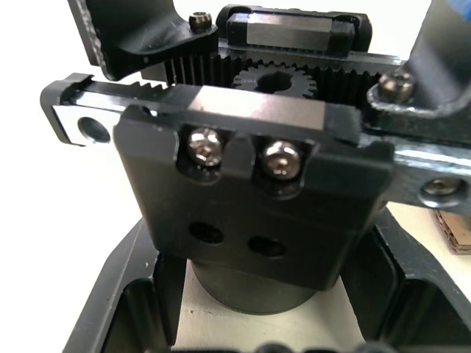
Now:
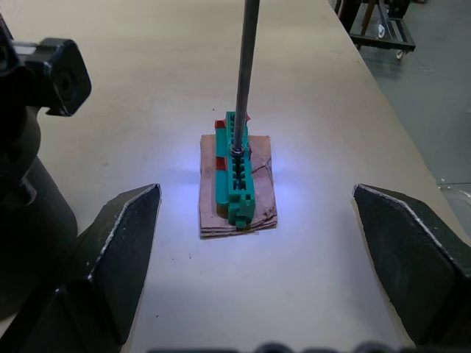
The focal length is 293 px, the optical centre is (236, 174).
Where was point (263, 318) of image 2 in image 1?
out of view
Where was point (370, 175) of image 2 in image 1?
out of view
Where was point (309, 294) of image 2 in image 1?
out of view
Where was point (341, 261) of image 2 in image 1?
out of view
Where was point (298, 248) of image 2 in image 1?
out of view
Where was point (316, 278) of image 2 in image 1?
out of view
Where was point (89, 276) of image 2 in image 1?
on the gripper
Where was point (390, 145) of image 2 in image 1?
out of view
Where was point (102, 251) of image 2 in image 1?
on the gripper
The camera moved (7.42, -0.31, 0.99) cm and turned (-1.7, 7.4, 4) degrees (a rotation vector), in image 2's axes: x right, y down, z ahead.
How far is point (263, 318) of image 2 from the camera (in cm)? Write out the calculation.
Match in image 1: out of view, so can't triangulate
Depth ≈ 8.4 cm
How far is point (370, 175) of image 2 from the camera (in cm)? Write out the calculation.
Match in image 1: out of view, so can't triangulate
Depth ≈ 12.3 cm
